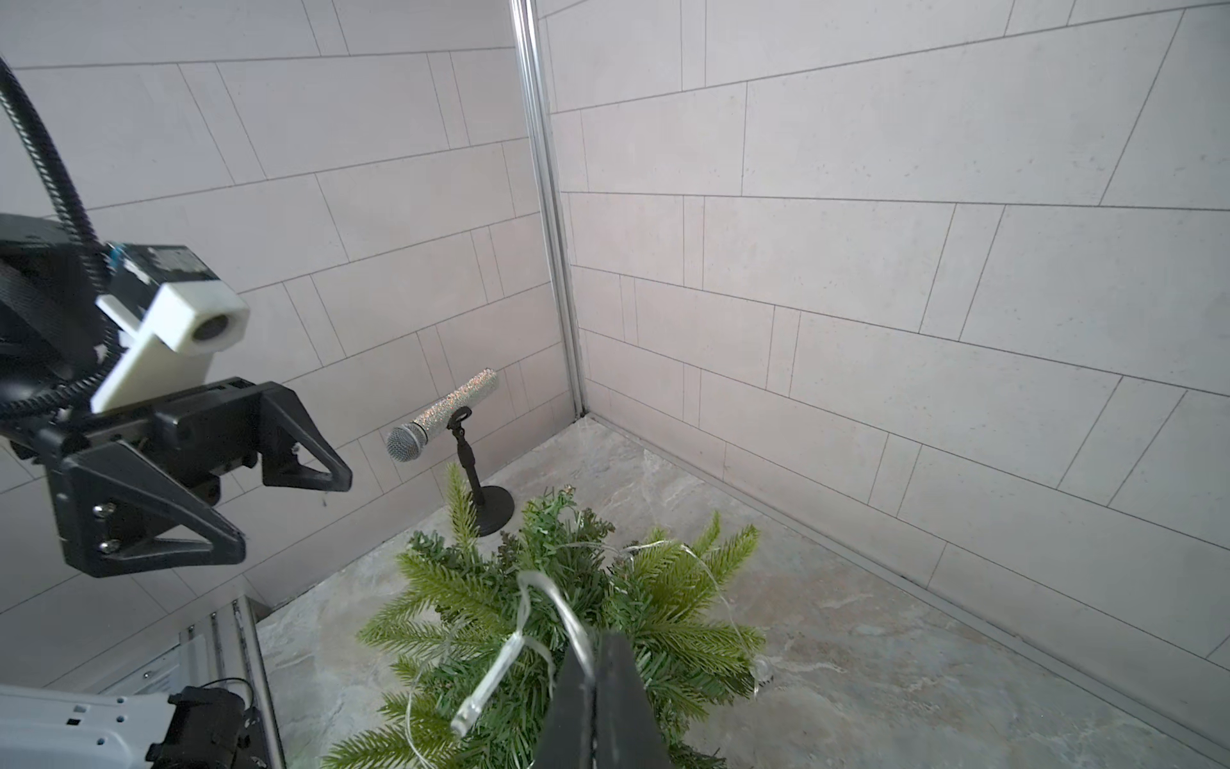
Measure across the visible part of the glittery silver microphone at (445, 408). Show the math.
True span ≈ 21.6 cm
Endpoints: (390, 456), (490, 369)
Apparent span = √((490 - 390)² + (456 - 369)²) = 133 px
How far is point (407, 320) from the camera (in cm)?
76.3
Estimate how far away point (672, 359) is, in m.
0.795
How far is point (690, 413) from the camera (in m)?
0.824
